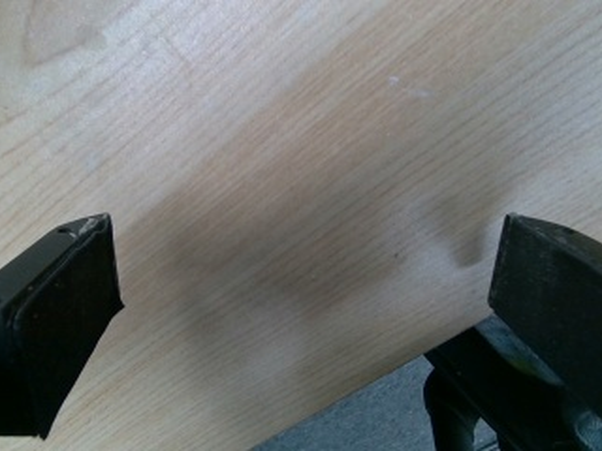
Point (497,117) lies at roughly 10.3cm from the camera.
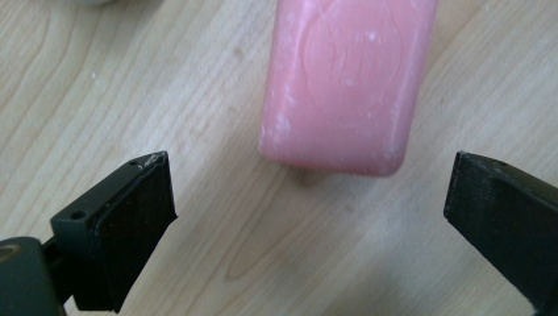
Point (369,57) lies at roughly 8.8cm from the camera.
